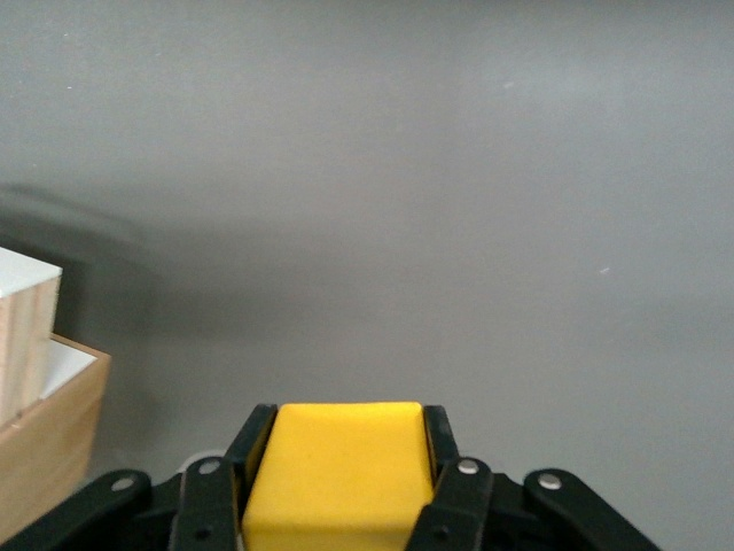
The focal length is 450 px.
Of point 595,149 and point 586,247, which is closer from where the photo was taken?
point 595,149

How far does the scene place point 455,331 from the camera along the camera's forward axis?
0.601 meters

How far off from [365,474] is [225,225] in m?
0.500

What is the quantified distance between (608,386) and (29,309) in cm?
71.8

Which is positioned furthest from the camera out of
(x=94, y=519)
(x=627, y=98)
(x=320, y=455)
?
(x=627, y=98)

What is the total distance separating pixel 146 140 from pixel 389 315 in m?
0.375

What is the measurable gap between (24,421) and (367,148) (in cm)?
52.1

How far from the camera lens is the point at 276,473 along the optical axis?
122 millimetres

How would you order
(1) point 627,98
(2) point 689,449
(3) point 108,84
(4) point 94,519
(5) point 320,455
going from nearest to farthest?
(4) point 94,519 < (5) point 320,455 < (1) point 627,98 < (3) point 108,84 < (2) point 689,449

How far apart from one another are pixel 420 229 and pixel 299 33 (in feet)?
0.851

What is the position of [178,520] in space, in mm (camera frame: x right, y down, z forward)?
(-38, 48, 88)

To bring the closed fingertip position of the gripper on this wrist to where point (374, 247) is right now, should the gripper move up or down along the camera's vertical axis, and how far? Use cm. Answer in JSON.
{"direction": "up", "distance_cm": 9.8}

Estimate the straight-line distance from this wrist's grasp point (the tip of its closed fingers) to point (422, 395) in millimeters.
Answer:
498

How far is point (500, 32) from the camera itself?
1.544 feet

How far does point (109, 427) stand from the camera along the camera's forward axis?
0.705m

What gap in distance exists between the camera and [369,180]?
53.7cm

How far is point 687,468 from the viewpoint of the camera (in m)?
0.655

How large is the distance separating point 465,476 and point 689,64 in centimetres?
55.4

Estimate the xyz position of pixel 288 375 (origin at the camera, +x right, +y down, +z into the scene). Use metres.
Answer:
(-0.119, 0.143, 0.645)

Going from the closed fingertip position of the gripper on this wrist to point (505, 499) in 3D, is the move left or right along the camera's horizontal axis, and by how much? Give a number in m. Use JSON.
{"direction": "right", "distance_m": 0.044}

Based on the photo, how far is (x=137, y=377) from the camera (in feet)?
2.183

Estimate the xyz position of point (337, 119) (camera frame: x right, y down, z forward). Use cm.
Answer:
(-3.7, -18.2, 51.4)

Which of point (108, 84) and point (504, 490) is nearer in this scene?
point (504, 490)

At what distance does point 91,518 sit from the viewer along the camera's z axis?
9.5 centimetres

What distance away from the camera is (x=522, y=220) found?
1.776 feet

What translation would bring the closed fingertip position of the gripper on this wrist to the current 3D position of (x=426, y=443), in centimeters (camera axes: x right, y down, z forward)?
(2.8, -0.9, -2.9)

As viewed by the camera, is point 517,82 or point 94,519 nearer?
point 94,519
